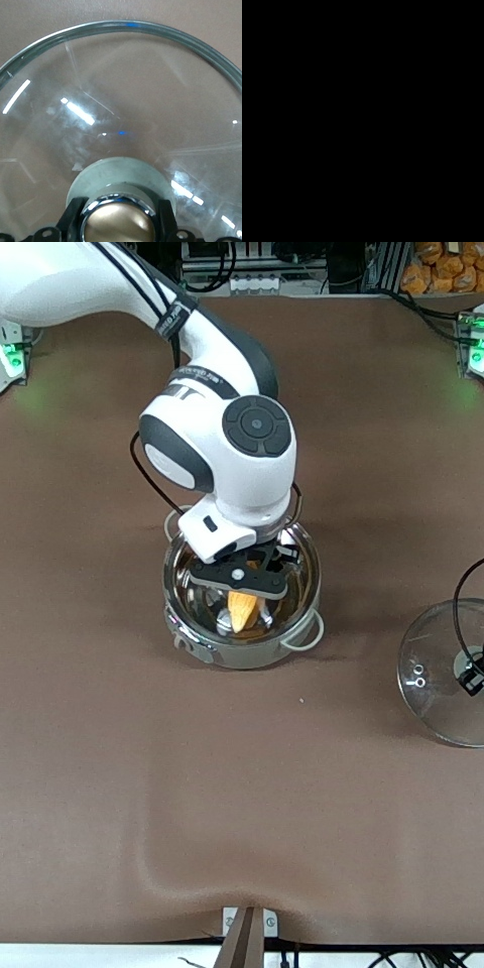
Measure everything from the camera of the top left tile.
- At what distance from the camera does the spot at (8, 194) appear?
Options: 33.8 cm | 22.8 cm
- 22.8 cm
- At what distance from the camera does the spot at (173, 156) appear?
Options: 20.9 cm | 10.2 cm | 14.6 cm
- 20.9 cm
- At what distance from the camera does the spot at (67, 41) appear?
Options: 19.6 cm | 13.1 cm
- 19.6 cm
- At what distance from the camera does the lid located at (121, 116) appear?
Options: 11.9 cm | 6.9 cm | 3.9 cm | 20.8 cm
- 20.8 cm
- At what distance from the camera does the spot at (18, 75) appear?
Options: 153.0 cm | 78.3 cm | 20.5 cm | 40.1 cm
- 20.5 cm
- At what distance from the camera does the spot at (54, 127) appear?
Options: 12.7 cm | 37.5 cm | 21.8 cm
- 21.8 cm
